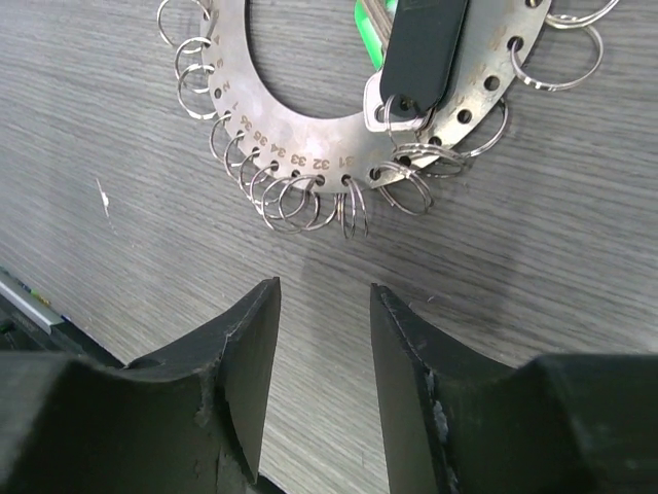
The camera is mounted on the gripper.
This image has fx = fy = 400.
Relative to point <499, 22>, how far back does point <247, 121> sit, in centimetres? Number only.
5.3

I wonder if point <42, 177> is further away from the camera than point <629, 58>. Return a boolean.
True

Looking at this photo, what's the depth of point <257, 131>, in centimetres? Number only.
16.4

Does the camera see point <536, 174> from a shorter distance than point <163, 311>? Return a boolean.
True

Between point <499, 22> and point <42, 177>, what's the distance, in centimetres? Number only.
29.2

